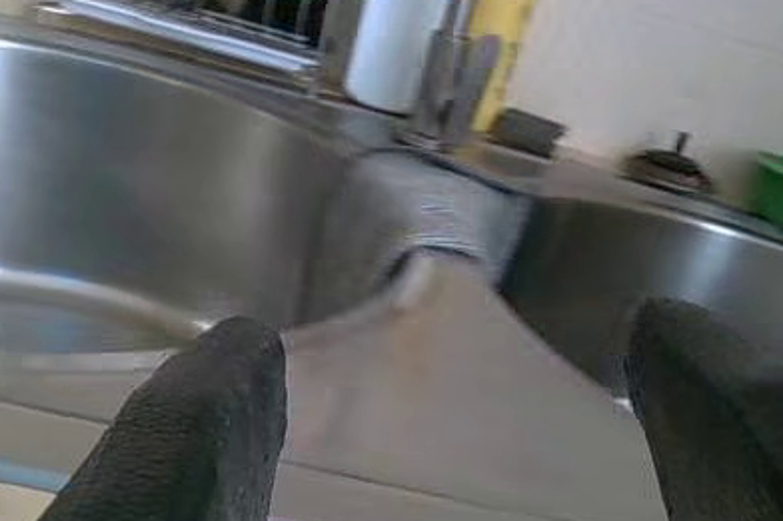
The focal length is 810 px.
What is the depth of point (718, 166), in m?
0.684
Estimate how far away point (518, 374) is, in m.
0.269
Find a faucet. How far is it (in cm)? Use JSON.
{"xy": [462, 62], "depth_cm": 51.7}
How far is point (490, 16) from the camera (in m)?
0.566
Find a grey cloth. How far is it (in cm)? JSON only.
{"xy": [396, 206], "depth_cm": 40.7}
